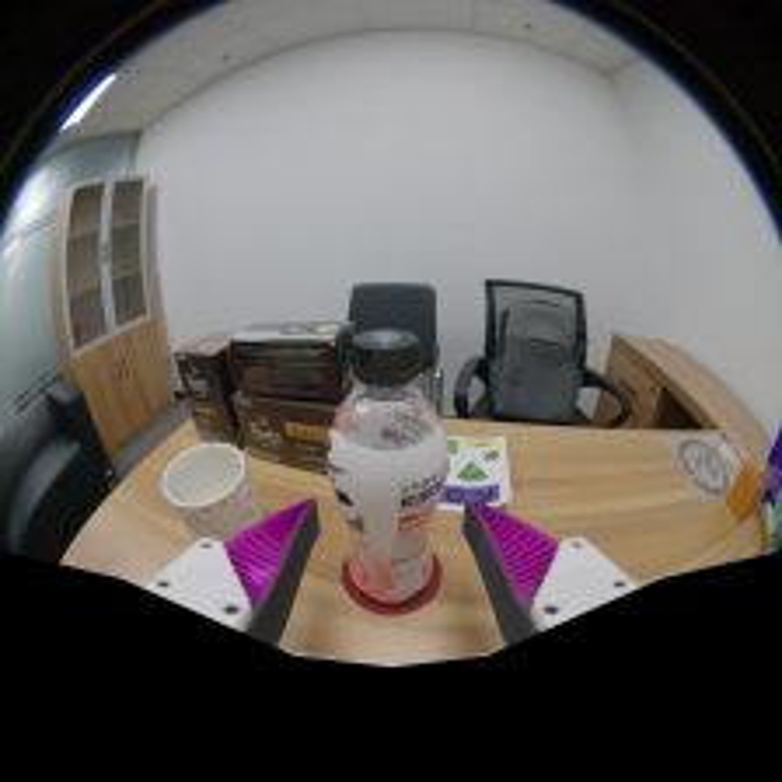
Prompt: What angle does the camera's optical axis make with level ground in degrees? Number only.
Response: 27

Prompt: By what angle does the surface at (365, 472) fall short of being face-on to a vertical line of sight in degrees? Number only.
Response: 72

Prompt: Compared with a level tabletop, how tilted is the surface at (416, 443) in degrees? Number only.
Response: 60

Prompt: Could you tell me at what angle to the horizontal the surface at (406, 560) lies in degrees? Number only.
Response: 89

